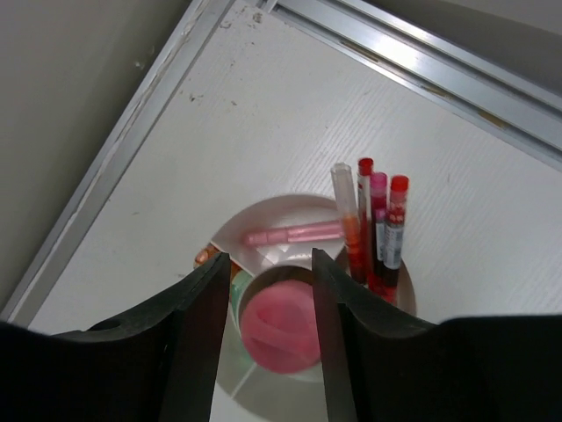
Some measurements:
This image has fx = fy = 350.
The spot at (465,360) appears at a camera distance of 3.1 cm.
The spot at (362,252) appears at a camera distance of 21.1 cm.
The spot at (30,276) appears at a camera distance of 38.6 cm.
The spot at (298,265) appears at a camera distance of 19.3 cm.
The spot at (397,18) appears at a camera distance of 33.2 cm.
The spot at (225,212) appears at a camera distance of 33.5 cm.
